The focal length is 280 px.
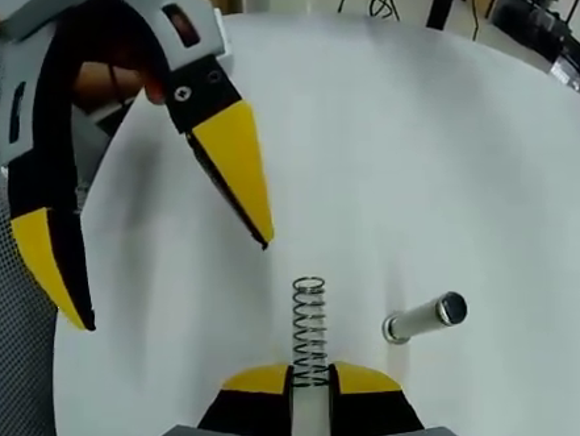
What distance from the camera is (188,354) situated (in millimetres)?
121

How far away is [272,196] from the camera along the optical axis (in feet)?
0.542

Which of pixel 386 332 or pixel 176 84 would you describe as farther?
pixel 386 332

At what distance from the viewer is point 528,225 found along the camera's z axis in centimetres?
15.4

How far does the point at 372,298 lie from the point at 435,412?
7.2 centimetres

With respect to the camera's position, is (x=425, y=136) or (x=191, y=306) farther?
(x=425, y=136)

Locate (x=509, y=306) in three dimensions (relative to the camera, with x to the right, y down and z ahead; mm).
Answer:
(135, 51, 126)

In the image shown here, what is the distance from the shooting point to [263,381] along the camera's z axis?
0.284 feet

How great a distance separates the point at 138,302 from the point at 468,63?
431 millimetres

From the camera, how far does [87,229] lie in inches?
6.24

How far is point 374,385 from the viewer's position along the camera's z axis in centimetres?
7.9

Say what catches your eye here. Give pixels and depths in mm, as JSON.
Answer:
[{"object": "pin", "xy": [425, 318], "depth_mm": 85}, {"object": "spring", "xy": [307, 318], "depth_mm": 130}]

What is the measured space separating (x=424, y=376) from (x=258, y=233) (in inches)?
4.27

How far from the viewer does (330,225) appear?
155mm

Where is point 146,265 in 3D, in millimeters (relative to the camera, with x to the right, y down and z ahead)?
(-83, 26, 145)

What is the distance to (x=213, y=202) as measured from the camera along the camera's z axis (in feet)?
0.540

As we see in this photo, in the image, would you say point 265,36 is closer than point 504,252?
No

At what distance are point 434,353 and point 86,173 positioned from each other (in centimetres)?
27.7
